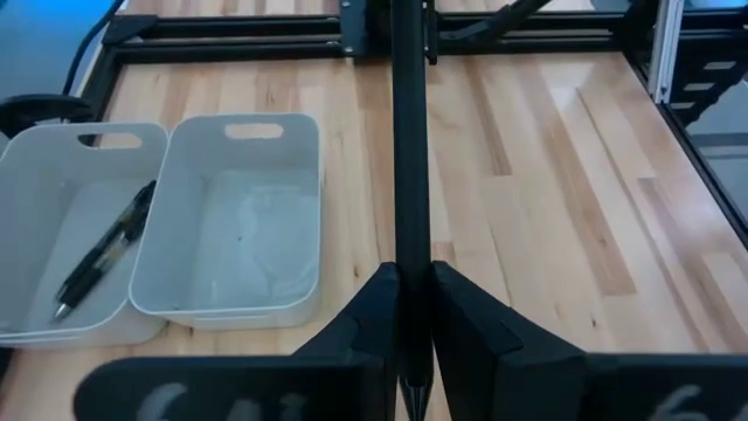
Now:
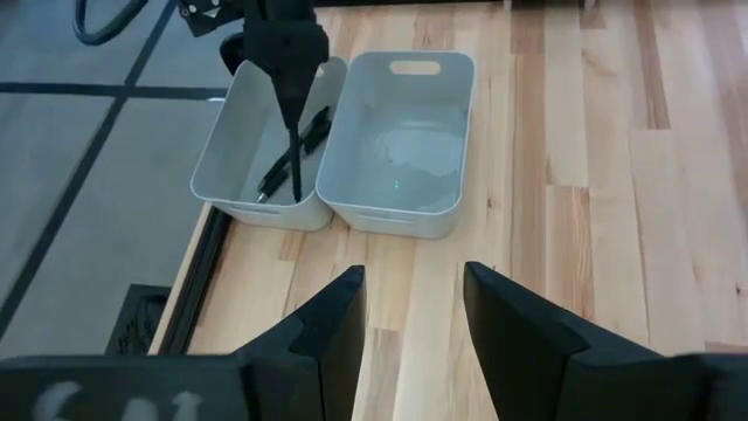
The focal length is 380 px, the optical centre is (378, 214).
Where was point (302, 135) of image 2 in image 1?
[120, 218]
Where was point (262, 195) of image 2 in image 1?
[62, 307]
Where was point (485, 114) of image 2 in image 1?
[340, 173]
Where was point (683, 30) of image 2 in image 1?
[504, 85]
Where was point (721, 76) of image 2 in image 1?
[541, 124]
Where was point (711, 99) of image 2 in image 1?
[538, 145]
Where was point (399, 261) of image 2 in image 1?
hidden
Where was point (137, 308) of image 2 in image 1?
out of view
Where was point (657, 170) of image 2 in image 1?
[508, 215]
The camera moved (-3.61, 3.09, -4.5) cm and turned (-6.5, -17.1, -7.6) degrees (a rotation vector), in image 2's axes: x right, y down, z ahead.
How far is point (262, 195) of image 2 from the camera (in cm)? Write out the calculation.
Same point in image 1: (62, 307)
Lens distortion: small
Corrected for the turn = (62, 307) rotated by (6.5, 17.1, 7.6) degrees = (217, 223)
Shift in x = 217 - 262 = -45 px
Pixels from centre = 217 - 378 = -161 px
Depth = (focal length × move right - pixels from centre × move ahead) / shift = (380 × (-3.61) - (-161) × (-4.5)) / (-45) = (-1371.8 - 724.5) / (-45) = -2096.3 / (-45) = 46.6 cm
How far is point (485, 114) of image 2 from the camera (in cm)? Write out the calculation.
Same point in image 1: (340, 173)
Lens distortion: small
Corrected for the turn = (340, 173) rotated by (6.5, 17.1, 7.6) degrees = (464, 130)
Shift in x = 464 - 485 = -21 px
Pixels from centre = 464 - 378 = 86 px
Depth = (focal length × move right - pixels from centre × move ahead) / shift = (380 × (-3.61) - 86 × (-4.5)) / (-21) = (-1371.8 - (-387)) / (-21) = -984.8 / (-21) = 46.9 cm
